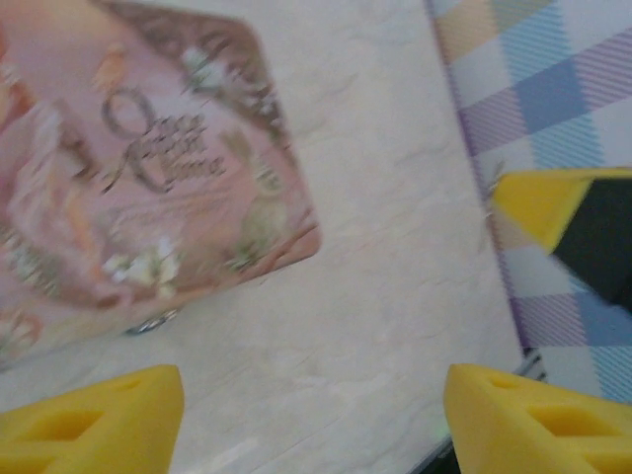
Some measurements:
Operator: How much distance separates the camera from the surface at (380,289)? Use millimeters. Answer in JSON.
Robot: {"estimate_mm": 439}
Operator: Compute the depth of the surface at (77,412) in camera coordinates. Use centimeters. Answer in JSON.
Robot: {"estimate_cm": 6.9}
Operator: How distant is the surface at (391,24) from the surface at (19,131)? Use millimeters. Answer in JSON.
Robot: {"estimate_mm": 543}
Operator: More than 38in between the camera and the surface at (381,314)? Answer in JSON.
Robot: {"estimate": false}
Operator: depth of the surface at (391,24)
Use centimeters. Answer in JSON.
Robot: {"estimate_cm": 57.3}
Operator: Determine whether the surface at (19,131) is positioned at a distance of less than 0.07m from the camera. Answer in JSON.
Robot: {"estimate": false}
